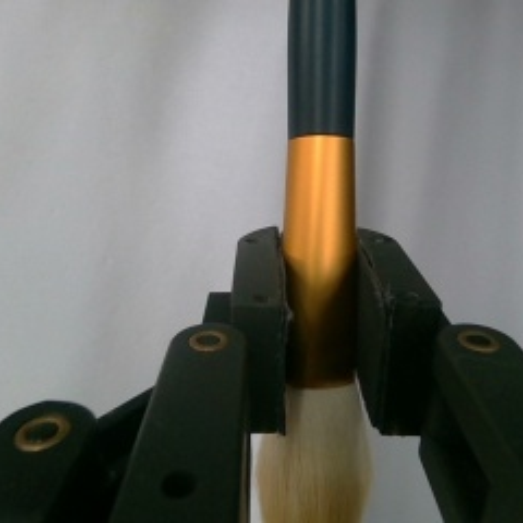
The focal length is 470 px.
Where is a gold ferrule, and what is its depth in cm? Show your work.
Pixel: (319, 334)
Opposite edges: (319, 136), (319, 386)
Apparent span = 386 − 136 = 250 px
Real span ≈ 4.6 cm
Depth = focal length × real span ÷ apparent span = 470 × 4.6 ÷ 250 = 8.6 cm
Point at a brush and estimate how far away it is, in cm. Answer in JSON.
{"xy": [314, 460], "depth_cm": 7.8}
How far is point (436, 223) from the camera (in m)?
0.188
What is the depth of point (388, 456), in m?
0.163
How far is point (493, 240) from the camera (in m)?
0.187
